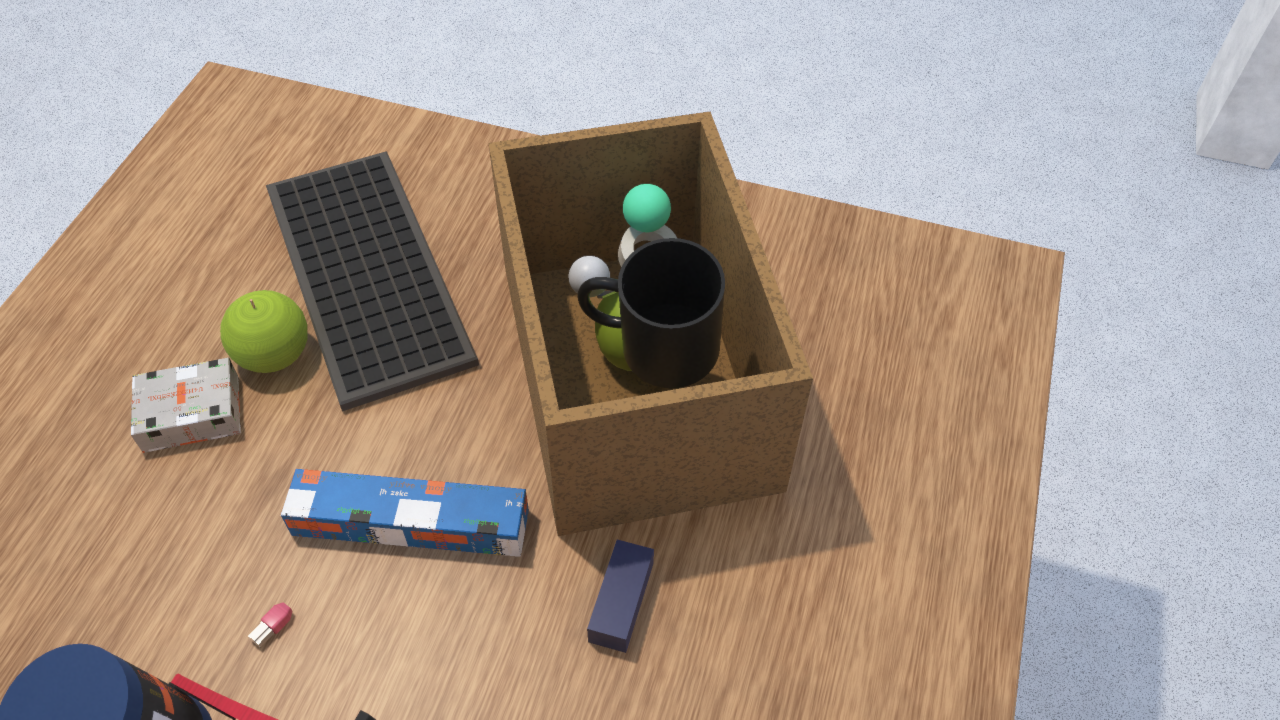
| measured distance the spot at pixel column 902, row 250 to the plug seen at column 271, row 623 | 68.9 centimetres. |
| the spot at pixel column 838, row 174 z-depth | 208.7 centimetres. |
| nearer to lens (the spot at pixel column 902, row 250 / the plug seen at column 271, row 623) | The plug seen at column 271, row 623. |
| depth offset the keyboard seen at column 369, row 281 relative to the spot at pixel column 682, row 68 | -119.9 centimetres. |
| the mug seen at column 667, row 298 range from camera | 95.5 centimetres. |
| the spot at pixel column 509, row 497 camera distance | 90.5 centimetres. |
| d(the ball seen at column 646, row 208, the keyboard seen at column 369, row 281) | 29.2 centimetres. |
